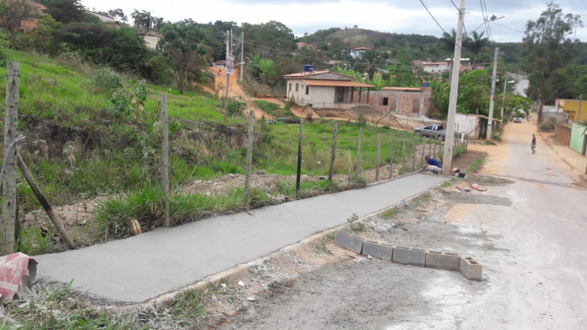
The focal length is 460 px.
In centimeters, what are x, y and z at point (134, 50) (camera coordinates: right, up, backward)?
(-1092, 785, -3161)

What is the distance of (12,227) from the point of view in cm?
490

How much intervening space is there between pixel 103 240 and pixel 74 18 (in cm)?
3884

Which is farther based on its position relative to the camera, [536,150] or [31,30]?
[536,150]

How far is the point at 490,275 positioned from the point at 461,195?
30.3 feet

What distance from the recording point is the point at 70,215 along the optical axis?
706cm

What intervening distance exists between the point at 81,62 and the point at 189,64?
1232 centimetres

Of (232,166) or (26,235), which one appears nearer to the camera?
(26,235)

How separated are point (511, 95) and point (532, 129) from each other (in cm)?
1388

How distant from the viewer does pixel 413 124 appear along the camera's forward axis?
47.9 metres

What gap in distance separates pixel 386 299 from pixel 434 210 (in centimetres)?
760

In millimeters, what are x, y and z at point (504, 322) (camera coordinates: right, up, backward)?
(2480, -1847, -5406)

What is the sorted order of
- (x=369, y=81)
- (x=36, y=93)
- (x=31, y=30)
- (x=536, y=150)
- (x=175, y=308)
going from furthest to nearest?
(x=369, y=81)
(x=536, y=150)
(x=31, y=30)
(x=36, y=93)
(x=175, y=308)

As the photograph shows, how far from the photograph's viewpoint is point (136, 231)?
6.53 m

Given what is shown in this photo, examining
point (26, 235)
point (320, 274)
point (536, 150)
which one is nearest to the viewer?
point (26, 235)

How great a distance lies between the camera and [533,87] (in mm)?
78188

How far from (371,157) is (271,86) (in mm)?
40847

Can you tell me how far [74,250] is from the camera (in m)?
5.64

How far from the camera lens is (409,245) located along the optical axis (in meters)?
8.73

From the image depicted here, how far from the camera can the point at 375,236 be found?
905cm

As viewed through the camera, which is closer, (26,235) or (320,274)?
(26,235)

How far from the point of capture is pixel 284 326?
15.8ft

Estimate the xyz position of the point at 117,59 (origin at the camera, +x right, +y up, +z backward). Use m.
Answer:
(-11.59, 6.94, -30.39)
